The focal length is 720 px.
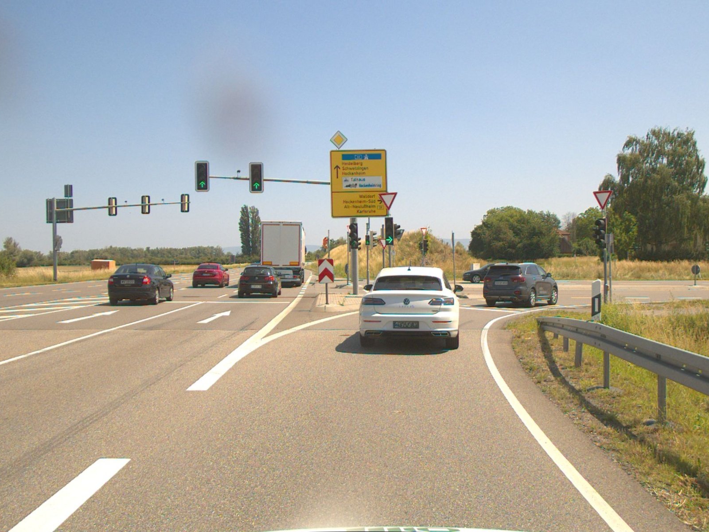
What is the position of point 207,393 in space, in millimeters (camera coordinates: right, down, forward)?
(-1744, 1432, 8520)

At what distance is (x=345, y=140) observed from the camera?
3338 cm

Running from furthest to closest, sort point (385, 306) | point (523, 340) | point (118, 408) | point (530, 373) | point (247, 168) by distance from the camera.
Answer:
point (247, 168)
point (523, 340)
point (385, 306)
point (530, 373)
point (118, 408)

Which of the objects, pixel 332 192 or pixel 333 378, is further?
pixel 332 192

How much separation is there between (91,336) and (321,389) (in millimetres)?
8092

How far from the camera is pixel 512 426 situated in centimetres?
691

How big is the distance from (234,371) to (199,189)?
2417 cm

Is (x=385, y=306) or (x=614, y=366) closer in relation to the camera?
(x=614, y=366)

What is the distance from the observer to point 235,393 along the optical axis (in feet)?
27.6

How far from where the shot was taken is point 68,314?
21515 mm

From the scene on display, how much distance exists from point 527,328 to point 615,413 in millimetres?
9193

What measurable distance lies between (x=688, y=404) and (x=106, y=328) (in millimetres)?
12873

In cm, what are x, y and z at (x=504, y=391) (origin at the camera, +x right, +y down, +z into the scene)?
(183, 145, 867)

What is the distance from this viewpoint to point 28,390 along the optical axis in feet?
28.9

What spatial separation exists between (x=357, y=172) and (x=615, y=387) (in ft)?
82.7

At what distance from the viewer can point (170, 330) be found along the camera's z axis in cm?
1655

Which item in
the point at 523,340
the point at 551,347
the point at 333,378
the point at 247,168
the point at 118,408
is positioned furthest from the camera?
the point at 247,168

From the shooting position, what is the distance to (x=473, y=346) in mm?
13337

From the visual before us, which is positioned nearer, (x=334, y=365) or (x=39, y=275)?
(x=334, y=365)

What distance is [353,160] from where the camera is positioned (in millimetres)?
33325

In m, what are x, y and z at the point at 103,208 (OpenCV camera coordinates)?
(-19.12, -4.22, 54.92)

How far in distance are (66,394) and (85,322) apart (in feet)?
36.0

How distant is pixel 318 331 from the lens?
16.1 meters
